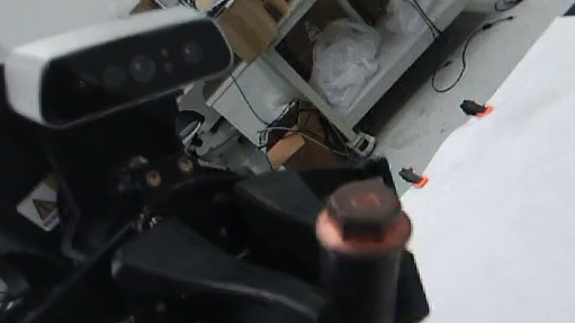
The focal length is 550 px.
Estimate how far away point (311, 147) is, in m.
2.469
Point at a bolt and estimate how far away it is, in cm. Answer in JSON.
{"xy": [362, 207], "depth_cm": 11.3}
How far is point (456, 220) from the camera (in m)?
0.658
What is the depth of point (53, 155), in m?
0.162
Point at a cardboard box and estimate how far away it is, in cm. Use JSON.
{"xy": [243, 18], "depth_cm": 211.8}
